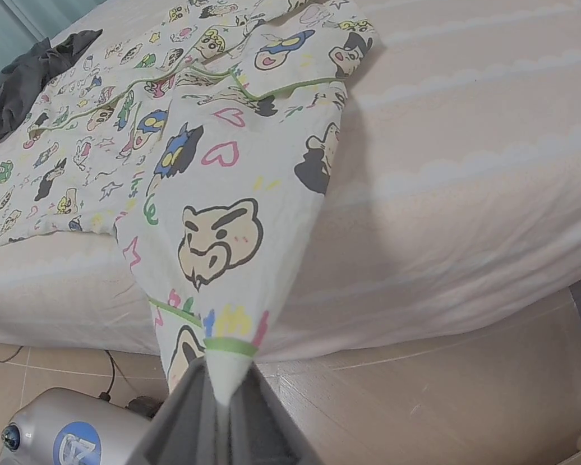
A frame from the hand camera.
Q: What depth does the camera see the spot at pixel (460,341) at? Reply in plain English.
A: The spot at pixel (460,341) appears at a camera distance of 19.4 inches.
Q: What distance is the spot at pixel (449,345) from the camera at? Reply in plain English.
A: The z-distance from the camera to the spot at pixel (449,345) is 19.5 inches.
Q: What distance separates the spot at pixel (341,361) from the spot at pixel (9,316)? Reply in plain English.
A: The segment joining the spot at pixel (341,361) and the spot at pixel (9,316) has a length of 21.3 inches.
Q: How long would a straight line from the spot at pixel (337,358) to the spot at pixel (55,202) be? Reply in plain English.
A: The spot at pixel (337,358) and the spot at pixel (55,202) sit about 20.5 inches from each other.
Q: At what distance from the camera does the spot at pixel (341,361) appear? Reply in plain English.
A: Looking through the camera, the spot at pixel (341,361) is about 20.9 inches away.
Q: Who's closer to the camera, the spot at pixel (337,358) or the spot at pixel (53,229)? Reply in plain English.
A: Between the spot at pixel (337,358) and the spot at pixel (53,229), the one that comes first in depth is the spot at pixel (53,229).
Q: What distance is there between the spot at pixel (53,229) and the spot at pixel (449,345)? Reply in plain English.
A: The segment joining the spot at pixel (53,229) and the spot at pixel (449,345) has a length of 24.5 inches.
